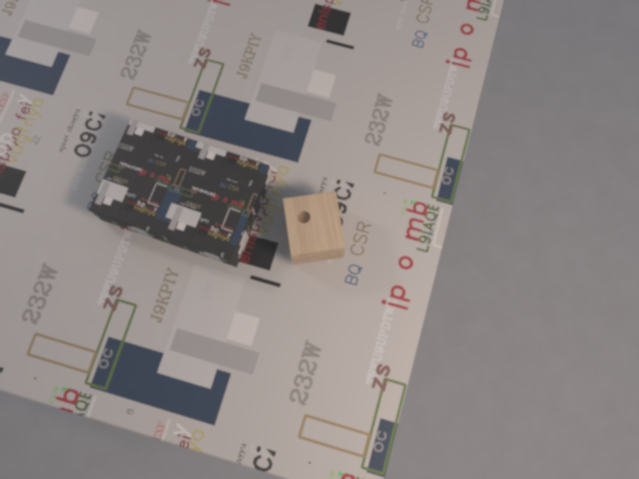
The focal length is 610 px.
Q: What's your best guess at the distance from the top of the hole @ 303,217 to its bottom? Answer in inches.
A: 0.5 inches
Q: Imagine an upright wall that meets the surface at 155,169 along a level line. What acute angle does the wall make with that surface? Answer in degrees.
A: 90 deg
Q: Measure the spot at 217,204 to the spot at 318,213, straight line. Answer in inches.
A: 5.0 inches
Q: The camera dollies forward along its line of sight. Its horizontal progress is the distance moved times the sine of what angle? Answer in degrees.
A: 14 deg
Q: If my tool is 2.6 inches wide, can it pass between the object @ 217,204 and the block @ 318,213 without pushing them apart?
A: Nope
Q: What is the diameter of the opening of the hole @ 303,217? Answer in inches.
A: 0.6 inches
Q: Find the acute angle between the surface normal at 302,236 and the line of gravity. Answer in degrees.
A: 0 deg
